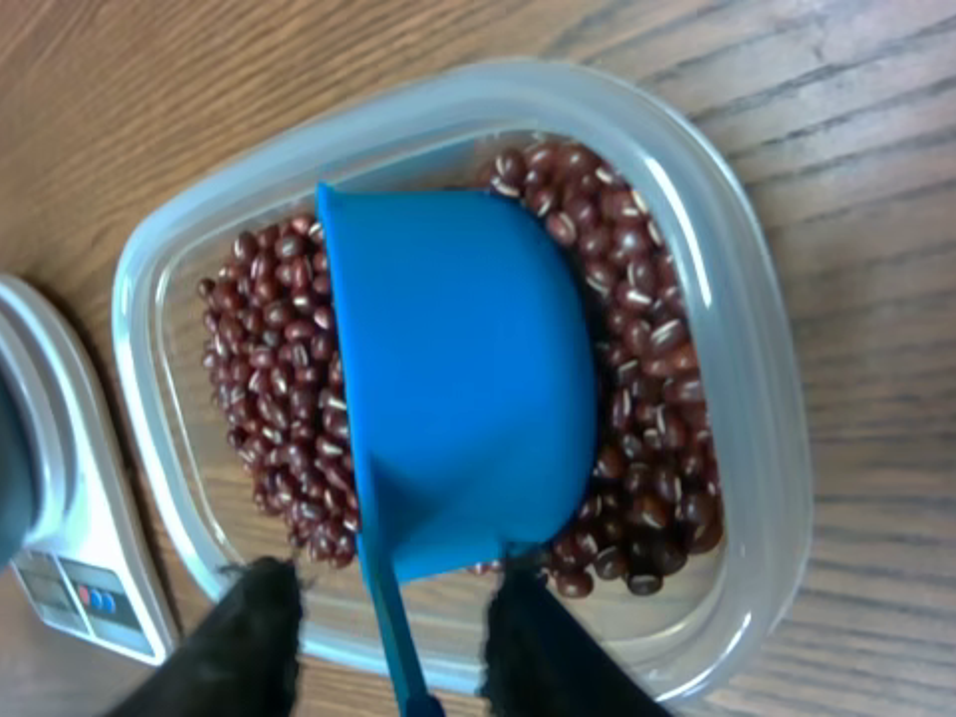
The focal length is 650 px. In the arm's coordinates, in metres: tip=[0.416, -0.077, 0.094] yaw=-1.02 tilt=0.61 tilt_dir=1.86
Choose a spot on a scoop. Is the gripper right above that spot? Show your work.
Scoop: pixel (459, 379)
Spot straight below the gripper: (480, 523)
Offset right in the image: about -0.005 m
Offset up in the image: about 0.026 m
Image right, in the arm's axes = (cos(yaw), sin(yaw)) = (cos(-1.02), sin(-1.02)) = (0.523, -0.852)
Image up, in the arm's axes = (-sin(yaw), cos(yaw)) = (0.852, 0.523)
Move = offset right * image right + offset up * image up = -0.005 * (0.523, -0.852) + 0.026 * (0.852, 0.523) = (0.020, 0.018) m
New position = tip + move = (0.416, -0.077) + (0.020, 0.018) = (0.436, -0.059) m
Distance to move = sqrt(0.020^2 + 0.018^2) = 0.027 m
Lined up (within 0.02 m)? 0.027 >= 0.02, so no
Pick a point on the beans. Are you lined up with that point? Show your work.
Beans: pixel (261, 379)
Spot straight below the gripper: (480, 523)
Offset right in the image: about -0.081 m
Offset up in the image: about 0.004 m
Image right, in the arm's axes = (cos(yaw), sin(yaw)) = (cos(-1.02), sin(-1.02)) = (0.523, -0.852)
Image up, in the arm's axes = (-sin(yaw), cos(yaw)) = (0.852, 0.523)
Move = offset right * image right + offset up * image up = -0.081 * (0.523, -0.852) + 0.004 * (0.852, 0.523) = (-0.039, 0.071) m
New position = tip + move = (0.416, -0.077) + (-0.039, 0.071) = (0.377, -0.006) m
Distance to move = sqrt((-0.039)^2 + 0.071^2) = 0.081 m
Lined up (within 0.02 m)? 0.081 >= 0.02, so no
